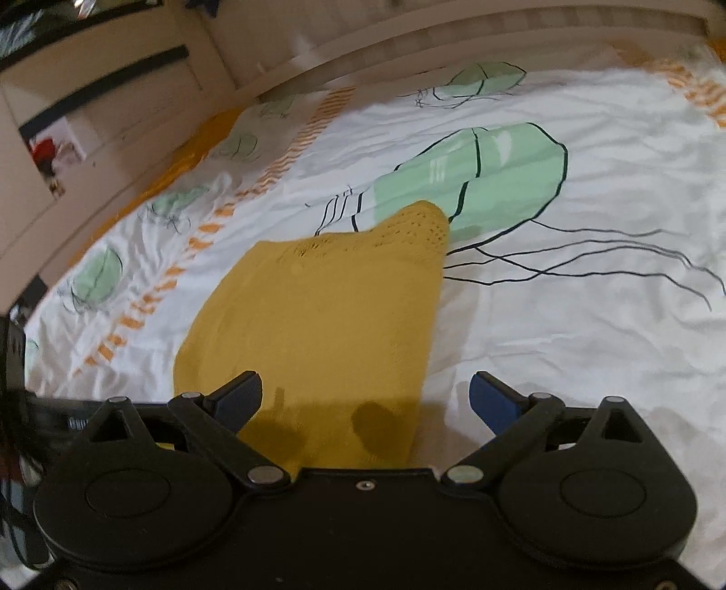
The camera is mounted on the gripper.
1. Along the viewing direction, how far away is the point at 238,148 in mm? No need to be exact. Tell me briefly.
The camera is 760 mm from the point at 238,148.
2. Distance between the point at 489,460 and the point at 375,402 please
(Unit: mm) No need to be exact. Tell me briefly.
Estimated: 104 mm.
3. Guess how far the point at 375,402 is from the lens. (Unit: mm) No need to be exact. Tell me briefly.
Somewhere near 159 mm.
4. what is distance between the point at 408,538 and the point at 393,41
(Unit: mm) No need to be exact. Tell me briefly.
About 1145 mm.
